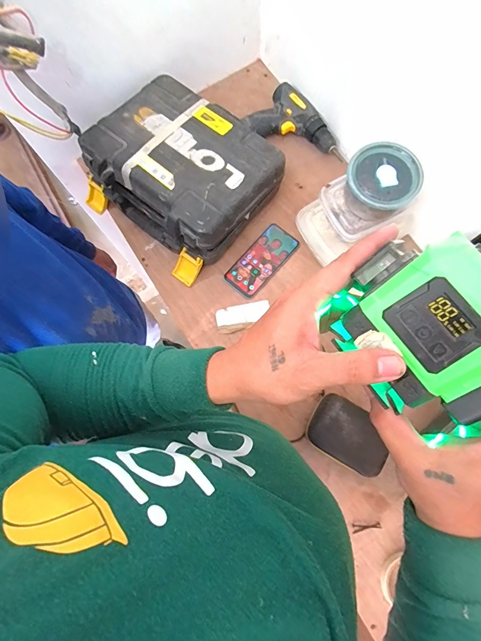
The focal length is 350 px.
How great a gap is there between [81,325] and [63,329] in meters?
0.036

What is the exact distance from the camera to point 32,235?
1.628 ft

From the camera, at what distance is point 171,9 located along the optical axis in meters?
0.639

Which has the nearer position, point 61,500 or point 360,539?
point 61,500

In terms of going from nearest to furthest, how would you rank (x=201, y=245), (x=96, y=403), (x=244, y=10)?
1. (x=96, y=403)
2. (x=201, y=245)
3. (x=244, y=10)

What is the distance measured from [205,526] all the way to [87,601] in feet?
0.285

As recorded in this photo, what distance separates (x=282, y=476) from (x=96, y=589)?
0.200m

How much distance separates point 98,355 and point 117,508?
16.4 cm

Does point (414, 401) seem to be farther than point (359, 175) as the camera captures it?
No

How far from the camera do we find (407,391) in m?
0.230

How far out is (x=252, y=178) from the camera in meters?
0.633

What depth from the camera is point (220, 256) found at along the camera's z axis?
28.40 inches

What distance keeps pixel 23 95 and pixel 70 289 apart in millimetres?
358

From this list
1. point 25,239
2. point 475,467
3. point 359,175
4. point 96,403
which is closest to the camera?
point 475,467

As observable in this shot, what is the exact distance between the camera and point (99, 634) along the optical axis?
150 millimetres

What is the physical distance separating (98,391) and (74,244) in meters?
0.533

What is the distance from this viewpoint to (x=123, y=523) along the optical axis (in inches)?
7.62

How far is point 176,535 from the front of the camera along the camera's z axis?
209 millimetres

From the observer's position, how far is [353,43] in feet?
2.332

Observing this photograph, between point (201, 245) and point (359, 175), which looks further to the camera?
point (201, 245)

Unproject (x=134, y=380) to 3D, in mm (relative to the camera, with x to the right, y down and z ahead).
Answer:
(-92, 52, 303)

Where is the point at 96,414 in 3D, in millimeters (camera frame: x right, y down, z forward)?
(-129, 84, 313)

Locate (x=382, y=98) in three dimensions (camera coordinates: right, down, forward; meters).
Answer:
(0.301, -0.470, 0.741)
